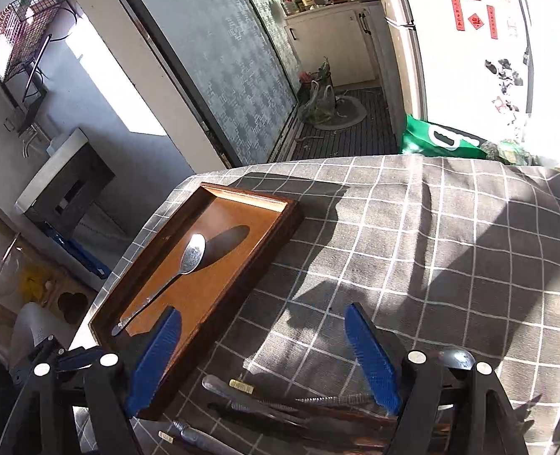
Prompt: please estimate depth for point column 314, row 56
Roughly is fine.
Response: 160 centimeters, roughly.

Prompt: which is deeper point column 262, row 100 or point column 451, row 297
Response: point column 262, row 100

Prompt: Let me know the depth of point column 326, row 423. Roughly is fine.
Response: Roughly 14 centimeters.

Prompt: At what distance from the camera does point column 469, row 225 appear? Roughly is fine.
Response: Looks like 20 centimeters.

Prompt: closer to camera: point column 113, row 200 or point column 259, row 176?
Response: Point column 259, row 176, it seems.

